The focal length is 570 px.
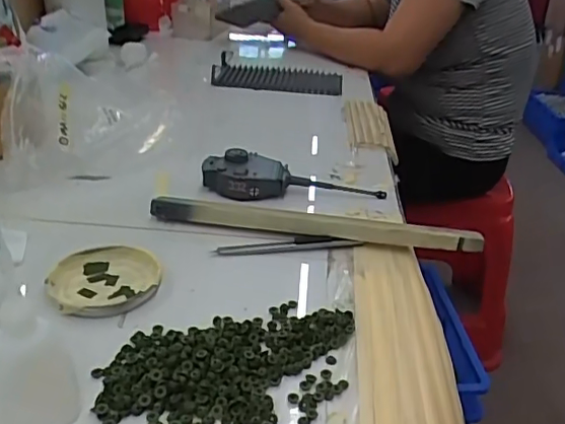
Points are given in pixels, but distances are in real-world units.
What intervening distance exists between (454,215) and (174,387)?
1.06 metres

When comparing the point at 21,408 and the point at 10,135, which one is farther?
the point at 10,135

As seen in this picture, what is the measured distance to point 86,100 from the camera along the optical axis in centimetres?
63.3

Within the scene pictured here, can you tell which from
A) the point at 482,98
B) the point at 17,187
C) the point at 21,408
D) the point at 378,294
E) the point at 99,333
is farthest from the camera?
the point at 482,98

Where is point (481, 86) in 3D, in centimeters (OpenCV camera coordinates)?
(42.6, -26.8, 119.5)

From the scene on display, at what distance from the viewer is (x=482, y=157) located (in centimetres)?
128.9

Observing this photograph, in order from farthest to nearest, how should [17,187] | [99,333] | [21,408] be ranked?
[17,187] → [99,333] → [21,408]

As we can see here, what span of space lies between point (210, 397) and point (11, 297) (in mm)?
122

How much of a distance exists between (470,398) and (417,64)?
634 millimetres

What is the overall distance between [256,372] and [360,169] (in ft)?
1.16

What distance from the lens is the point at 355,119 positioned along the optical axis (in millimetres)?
789

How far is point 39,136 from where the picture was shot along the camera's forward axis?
59.4 cm

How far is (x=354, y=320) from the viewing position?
0.41 metres

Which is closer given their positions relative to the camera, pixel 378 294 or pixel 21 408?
pixel 21 408

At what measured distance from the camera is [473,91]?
3.963 ft

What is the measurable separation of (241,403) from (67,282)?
0.18 meters

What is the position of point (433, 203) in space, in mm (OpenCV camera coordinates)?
(344, -20, 1278)

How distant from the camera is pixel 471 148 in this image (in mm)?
1270

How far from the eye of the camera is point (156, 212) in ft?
1.71

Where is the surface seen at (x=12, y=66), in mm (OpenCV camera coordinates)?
(-281, -152, 612)

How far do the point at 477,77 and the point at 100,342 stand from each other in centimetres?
102.9

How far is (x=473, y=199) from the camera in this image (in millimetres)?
1302

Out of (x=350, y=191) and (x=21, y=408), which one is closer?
(x=21, y=408)
